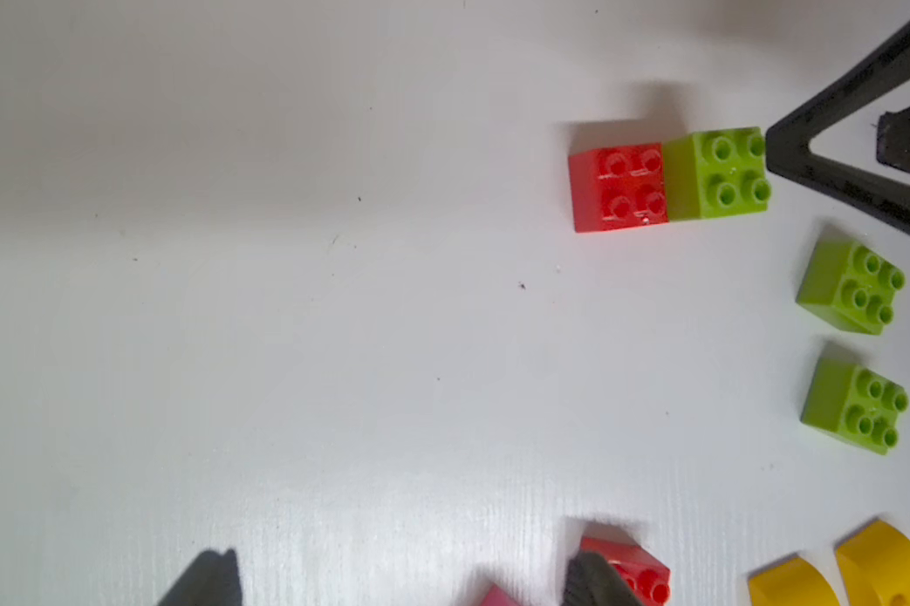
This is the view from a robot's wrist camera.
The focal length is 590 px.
Query: Please work out how wide the small red plastic brick at (617, 178) is.
A: 114 millimeters
B: 56 millimeters
C: 80 millimeters
D: 39 millimeters
Result: D
Query: what is distance between the small red plastic brick at (617, 178) and the green brick at (715, 163)
A: 22 millimeters
B: 62 millimeters
C: 37 millimeters
Result: C
